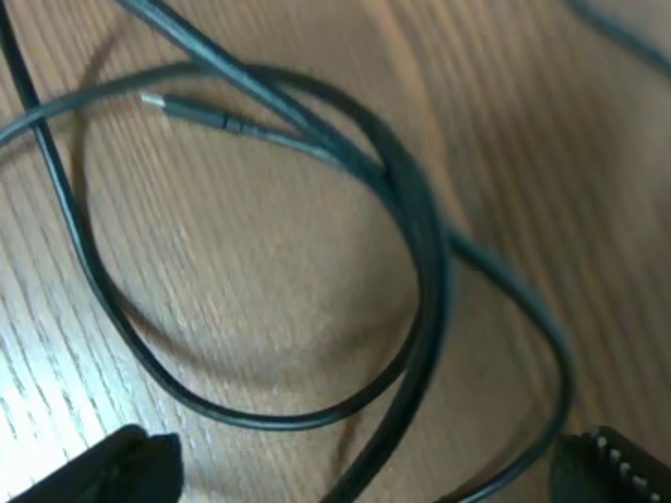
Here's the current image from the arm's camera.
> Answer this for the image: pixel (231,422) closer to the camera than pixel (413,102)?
Yes
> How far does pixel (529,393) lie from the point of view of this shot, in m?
0.218 metres
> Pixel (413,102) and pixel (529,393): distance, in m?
0.117 metres
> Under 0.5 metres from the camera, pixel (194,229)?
Yes
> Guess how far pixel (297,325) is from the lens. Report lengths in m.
0.209 metres
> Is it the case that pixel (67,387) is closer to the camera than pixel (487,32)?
Yes
